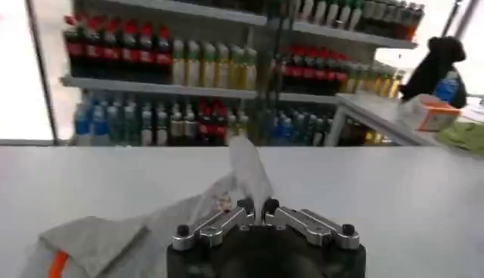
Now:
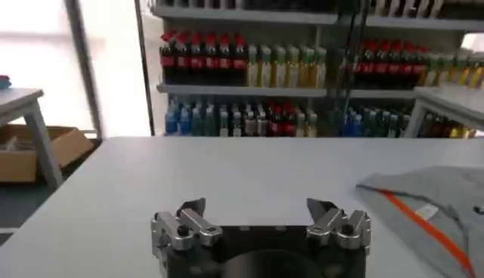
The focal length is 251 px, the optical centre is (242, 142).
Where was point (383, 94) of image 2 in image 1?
[310, 98]
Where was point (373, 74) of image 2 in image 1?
[301, 79]
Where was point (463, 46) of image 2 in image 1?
[375, 58]
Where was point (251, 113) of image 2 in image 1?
[178, 114]
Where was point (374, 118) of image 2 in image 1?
[302, 122]
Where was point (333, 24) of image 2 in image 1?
[262, 26]
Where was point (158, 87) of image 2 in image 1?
[62, 79]
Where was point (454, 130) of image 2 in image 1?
[369, 133]
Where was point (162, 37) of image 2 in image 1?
[65, 19]
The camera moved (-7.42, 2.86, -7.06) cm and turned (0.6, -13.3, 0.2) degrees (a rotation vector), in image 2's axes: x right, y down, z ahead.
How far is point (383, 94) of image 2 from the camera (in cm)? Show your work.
Same point in image 1: (310, 98)
Lens distortion: small
With the camera's turn undone = (310, 98) rotated by (-0.6, 13.3, -0.2) degrees = (378, 96)
Parallax in x = 378 - 383 = -5 px, too small to triangulate
Depth by eye ≈ 136.5 cm
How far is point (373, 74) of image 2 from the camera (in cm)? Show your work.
Same point in image 1: (301, 79)
Lens distortion: small
With the camera's turn undone = (301, 79) rotated by (-0.6, 13.3, -0.2) degrees = (367, 76)
Parallax in x = 367 - 373 = -6 px, too small to triangulate
Depth by eye ≈ 134.1 cm
